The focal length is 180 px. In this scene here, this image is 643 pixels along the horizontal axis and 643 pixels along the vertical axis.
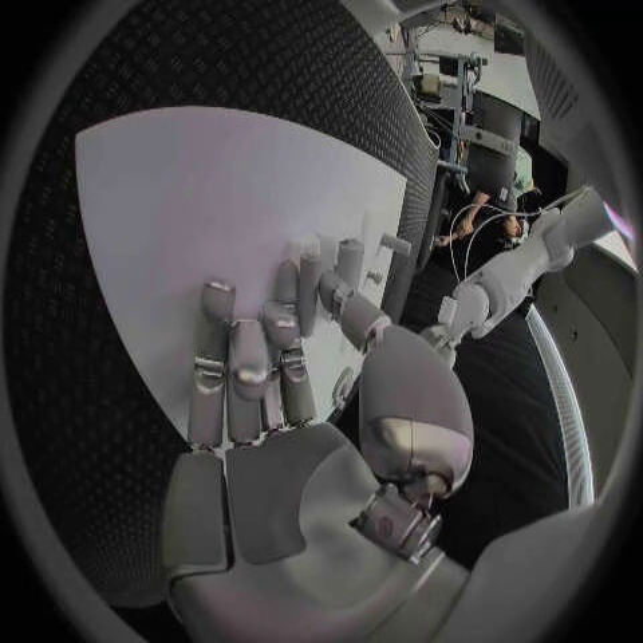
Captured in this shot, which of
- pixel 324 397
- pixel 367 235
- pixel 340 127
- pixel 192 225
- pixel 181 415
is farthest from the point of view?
pixel 324 397

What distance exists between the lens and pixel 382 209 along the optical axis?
0.710ft

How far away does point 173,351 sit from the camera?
3.21 inches

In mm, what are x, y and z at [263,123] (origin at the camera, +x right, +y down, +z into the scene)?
(-29, -86, 73)

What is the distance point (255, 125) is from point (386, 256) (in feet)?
0.894

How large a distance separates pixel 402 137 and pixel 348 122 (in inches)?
6.28

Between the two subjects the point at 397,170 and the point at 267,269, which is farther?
the point at 397,170

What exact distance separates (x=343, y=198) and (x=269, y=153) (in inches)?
3.27

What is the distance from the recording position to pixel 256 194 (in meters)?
0.089

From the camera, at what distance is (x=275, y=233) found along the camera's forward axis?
0.109 meters

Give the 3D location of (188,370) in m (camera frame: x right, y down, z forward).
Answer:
(-0.079, 0.025, 0.092)

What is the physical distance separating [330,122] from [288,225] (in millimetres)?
77

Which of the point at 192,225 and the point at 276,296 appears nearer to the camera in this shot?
the point at 192,225

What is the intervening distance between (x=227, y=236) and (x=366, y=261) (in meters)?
0.178

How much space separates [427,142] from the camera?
0.309 m

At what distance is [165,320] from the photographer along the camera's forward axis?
73 millimetres

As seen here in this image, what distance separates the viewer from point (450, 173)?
0.876 m

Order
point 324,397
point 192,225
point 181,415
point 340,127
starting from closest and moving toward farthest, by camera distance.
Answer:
1. point 192,225
2. point 181,415
3. point 340,127
4. point 324,397

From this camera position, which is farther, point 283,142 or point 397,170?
point 397,170

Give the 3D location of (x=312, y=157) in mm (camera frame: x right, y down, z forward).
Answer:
(-2, -92, 107)

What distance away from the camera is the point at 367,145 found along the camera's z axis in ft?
0.493

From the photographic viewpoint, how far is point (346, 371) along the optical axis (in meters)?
0.330

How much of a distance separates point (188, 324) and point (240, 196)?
63mm
